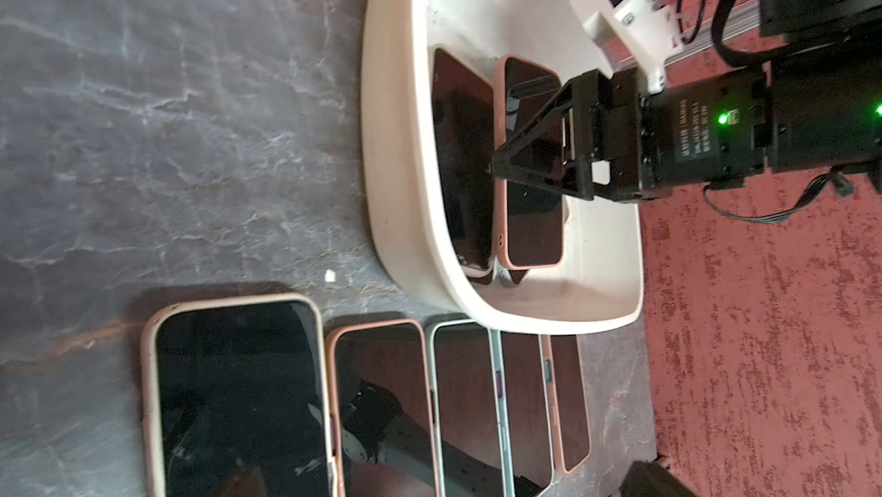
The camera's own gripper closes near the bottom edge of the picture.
- can u tell if the box at 377,134 is left or right of gripper
- Looks like left.
- By how much should the gripper move forward to bring its tips level with the box at 377,134? Report lengths in inches.
- 6.6 inches more.
- Robot, how far up or down in your own frame do you need to shift to line up with the box at 377,134? Report lengths in inches.
- Move 2.0 inches up.
